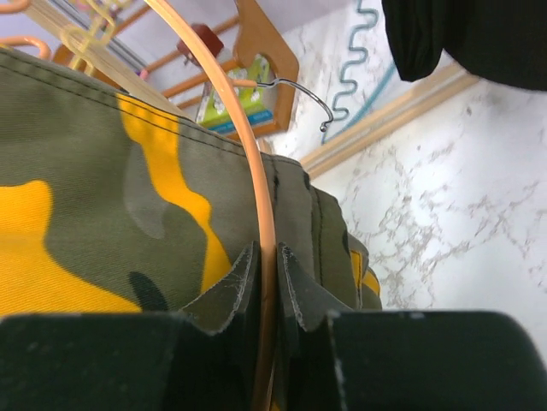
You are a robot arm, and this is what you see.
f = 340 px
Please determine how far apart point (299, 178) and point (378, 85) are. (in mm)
473
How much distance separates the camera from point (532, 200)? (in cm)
37.6
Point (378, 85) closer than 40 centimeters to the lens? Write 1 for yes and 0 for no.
0
